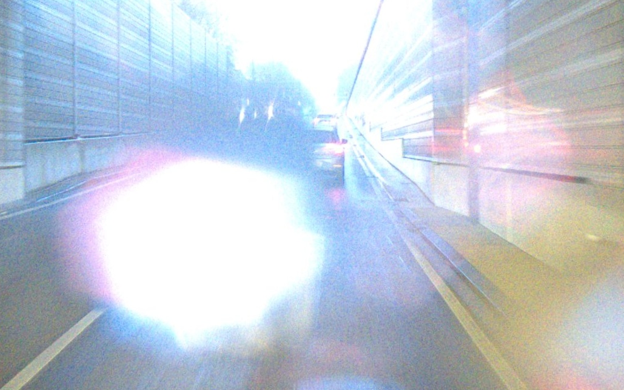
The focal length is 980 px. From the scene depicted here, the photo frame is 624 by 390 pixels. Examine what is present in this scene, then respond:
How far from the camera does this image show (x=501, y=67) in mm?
13515

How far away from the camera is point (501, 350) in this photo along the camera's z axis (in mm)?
6985

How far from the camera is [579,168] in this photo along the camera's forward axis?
9.64 m

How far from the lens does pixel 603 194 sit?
28.9 ft

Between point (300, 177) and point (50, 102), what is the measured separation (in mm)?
6651

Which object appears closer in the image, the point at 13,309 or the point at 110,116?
the point at 13,309

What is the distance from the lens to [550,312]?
325 inches

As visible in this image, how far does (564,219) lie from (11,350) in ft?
19.6

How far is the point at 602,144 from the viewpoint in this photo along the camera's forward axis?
8.90 metres

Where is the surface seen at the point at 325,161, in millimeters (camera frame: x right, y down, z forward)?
(360, -838, 25144)

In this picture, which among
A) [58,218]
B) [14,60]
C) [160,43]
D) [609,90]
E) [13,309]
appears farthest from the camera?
[160,43]

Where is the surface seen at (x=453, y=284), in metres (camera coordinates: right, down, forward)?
(1.43, 0.86, 10.00)

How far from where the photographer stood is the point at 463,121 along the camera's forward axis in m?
17.0

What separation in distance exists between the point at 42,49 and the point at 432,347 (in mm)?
16590

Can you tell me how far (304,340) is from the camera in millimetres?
7189

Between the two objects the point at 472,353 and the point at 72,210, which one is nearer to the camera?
the point at 472,353

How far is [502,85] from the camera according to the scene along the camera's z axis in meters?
13.6

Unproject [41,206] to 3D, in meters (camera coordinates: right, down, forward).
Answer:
(-4.95, 0.19, 18.00)

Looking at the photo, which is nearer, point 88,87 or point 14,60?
point 14,60

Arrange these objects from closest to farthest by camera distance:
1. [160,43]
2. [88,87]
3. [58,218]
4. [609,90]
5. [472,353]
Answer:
[472,353], [609,90], [58,218], [88,87], [160,43]

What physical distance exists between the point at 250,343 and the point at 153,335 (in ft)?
2.56

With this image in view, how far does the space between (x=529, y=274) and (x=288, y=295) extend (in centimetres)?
274

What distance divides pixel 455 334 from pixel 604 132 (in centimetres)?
254
